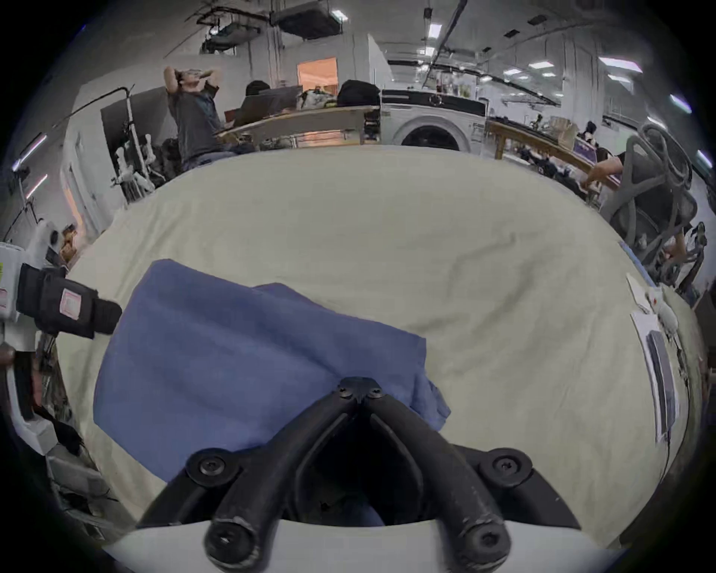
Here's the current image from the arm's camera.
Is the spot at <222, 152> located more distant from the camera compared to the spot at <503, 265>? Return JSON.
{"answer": true}
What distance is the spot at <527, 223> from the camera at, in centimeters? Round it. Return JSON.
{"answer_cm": 28}
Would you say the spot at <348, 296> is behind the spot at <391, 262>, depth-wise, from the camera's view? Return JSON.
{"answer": false}
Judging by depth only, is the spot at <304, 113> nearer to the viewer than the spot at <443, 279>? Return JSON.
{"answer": false}
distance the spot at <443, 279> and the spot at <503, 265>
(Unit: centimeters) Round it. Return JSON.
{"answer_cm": 9}
